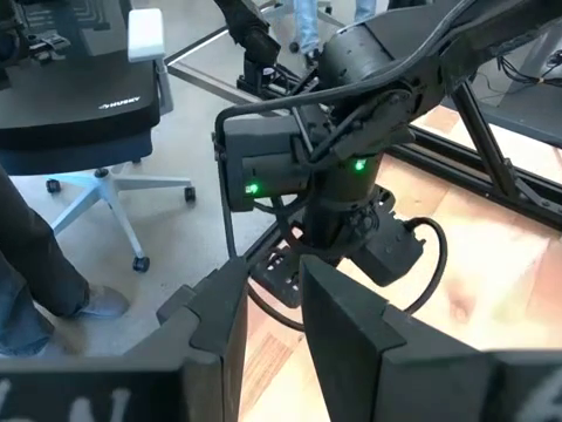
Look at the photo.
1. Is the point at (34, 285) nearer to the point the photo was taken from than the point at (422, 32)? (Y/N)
N
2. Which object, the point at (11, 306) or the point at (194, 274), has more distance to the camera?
the point at (194, 274)
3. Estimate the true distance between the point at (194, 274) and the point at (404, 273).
approximately 45.2 inches
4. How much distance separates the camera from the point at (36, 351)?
approximately 40.0 inches
